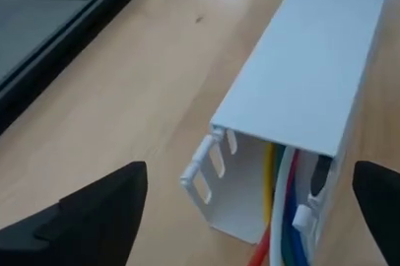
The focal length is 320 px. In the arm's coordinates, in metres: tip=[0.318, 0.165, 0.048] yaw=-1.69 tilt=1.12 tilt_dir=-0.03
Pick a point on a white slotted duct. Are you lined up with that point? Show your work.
White slotted duct: at (317, 58)
Going straight down, the gripper lands at: (267, 228)
Gap right in the image: about 0.030 m
Gap up in the image: about 0.047 m
Image right, in the arm's axes = (cos(yaw), sin(yaw)) = (cos(-1.69), sin(-1.69)) = (-0.119, -0.993)
Image up, in the arm's axes = (-sin(yaw), cos(yaw)) = (0.993, -0.119)
Move = gap right * image right + gap up * image up = 0.030 * (-0.119, -0.993) + 0.047 * (0.993, -0.119) = (0.043, -0.035) m
Target = tip + move = (0.318, 0.165) + (0.043, -0.035) = (0.361, 0.130) m
Length of the move = sqrt(0.043^2 + (-0.035)^2) = 0.055 m
Lined up (within 0.02 m)? 0.055 >= 0.02, so no
